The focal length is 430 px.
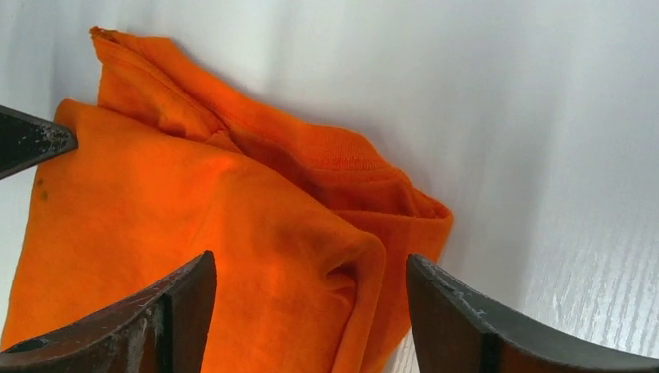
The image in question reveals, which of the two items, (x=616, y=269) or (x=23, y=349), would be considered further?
(x=616, y=269)

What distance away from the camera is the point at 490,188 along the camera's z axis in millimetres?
170

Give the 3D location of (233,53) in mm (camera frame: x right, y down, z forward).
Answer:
(-49, -68, 221)

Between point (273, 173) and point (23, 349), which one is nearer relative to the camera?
point (23, 349)

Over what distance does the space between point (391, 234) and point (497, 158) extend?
0.05m

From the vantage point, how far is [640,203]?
5.92 inches

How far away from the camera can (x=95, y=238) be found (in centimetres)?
23.2

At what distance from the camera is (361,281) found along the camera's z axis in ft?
0.51

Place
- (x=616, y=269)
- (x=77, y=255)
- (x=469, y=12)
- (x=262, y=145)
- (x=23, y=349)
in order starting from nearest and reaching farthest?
(x=23, y=349) < (x=616, y=269) < (x=469, y=12) < (x=262, y=145) < (x=77, y=255)

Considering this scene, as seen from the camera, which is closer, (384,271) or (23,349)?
(23,349)

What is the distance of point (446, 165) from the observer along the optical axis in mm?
177

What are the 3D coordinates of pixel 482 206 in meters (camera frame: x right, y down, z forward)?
(0.061, 0.008, 0.171)

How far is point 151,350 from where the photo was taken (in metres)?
0.09

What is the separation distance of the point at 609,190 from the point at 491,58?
0.216 ft

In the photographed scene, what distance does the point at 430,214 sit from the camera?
17.5 centimetres

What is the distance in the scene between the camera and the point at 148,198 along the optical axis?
0.22m

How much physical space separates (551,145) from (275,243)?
111 millimetres

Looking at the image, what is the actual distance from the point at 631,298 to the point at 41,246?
0.29 metres

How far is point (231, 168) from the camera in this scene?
190mm

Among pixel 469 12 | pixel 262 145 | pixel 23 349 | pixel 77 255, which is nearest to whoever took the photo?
pixel 23 349

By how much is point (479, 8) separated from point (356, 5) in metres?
0.05

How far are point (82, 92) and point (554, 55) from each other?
0.853 feet

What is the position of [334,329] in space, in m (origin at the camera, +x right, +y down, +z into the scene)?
(0.002, 0.054, 0.161)
